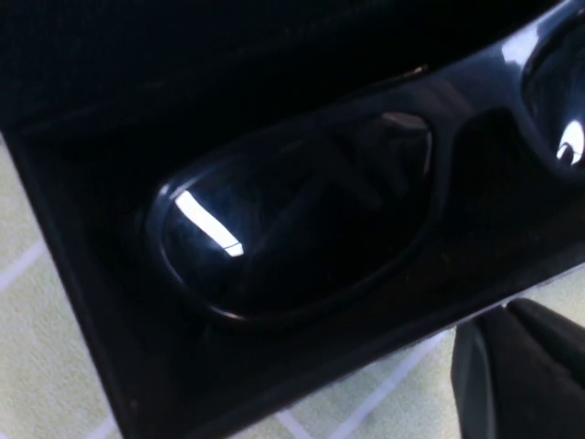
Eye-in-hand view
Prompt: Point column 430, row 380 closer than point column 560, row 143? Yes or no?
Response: No.

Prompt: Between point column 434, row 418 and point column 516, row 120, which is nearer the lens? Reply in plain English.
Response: Point column 516, row 120 is closest.

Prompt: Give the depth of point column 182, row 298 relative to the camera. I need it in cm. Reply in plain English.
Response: Looks like 10 cm.

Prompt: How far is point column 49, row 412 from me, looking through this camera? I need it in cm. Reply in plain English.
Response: Roughly 13 cm from the viewpoint.

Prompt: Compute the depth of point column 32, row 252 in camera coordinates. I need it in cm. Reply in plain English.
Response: About 13 cm.

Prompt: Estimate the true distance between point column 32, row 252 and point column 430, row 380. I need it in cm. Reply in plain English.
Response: Looks like 10 cm.

